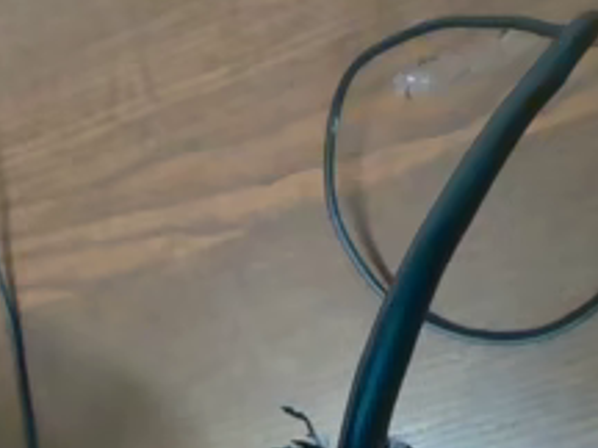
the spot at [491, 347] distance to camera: 16.9 inches
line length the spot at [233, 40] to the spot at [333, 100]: 2.6 inches
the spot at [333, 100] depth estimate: 18.0 inches
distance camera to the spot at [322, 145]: 18.1 inches
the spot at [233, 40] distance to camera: 18.7 inches
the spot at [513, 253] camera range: 16.8 inches
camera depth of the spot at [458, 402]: 17.0 inches
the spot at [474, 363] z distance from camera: 17.0 inches
